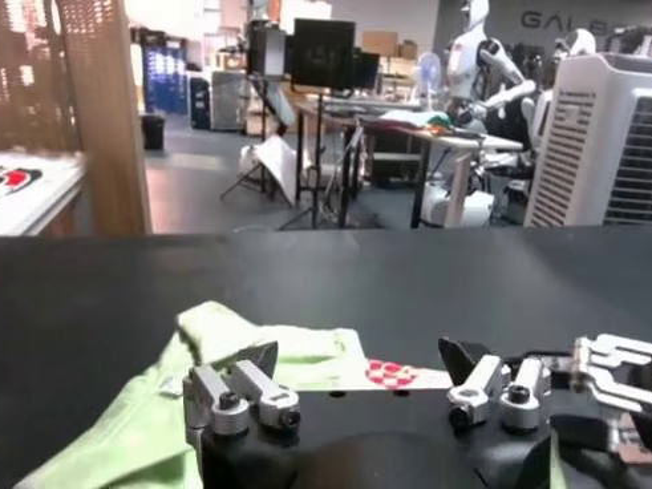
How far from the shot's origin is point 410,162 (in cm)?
414.7

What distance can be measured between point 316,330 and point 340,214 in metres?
2.057

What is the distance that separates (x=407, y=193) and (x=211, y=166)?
1947 millimetres

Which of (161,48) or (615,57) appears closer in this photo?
(615,57)

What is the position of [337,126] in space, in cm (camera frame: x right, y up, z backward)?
(6.9, 65.5, -243.8)

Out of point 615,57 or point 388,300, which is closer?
point 388,300

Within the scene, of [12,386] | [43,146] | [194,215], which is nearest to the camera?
[12,386]

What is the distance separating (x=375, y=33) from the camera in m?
6.177

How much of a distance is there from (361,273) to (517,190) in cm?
307.0

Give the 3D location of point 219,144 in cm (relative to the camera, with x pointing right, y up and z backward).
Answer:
(-129.9, 123.0, -541.7)

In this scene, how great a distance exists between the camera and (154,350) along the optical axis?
40.7cm

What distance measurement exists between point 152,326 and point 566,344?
434mm

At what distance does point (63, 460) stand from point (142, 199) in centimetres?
87.4

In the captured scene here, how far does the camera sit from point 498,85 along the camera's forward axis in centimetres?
286.7

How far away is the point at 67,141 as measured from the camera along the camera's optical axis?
1.236 metres

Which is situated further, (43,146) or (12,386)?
(43,146)

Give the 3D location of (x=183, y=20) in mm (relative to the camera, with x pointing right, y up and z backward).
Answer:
(-1955, 3085, -6074)

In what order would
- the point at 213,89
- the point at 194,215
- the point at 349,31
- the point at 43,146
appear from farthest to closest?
the point at 213,89, the point at 194,215, the point at 349,31, the point at 43,146

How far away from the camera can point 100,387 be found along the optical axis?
360 millimetres

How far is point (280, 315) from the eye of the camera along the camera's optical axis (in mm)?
474

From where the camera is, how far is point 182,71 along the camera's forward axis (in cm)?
628.1

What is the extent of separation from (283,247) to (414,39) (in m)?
6.562

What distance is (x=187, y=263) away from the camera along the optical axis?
57.1 centimetres
